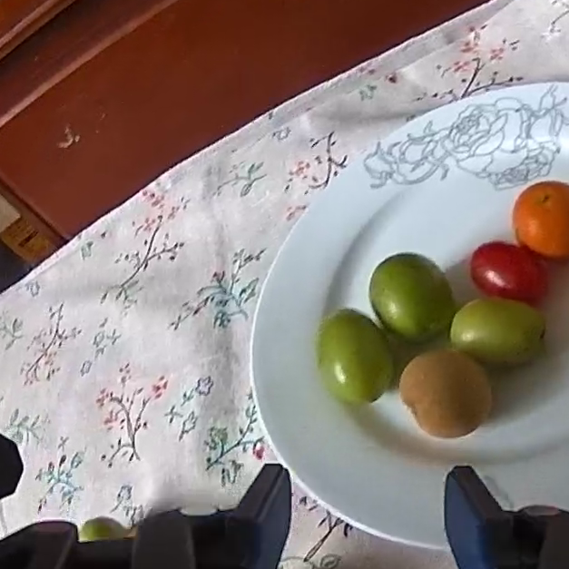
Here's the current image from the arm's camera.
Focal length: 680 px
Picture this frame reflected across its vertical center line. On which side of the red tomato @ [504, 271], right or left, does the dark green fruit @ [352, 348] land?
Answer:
Right
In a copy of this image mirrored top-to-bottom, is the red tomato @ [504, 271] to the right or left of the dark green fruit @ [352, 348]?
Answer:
Right
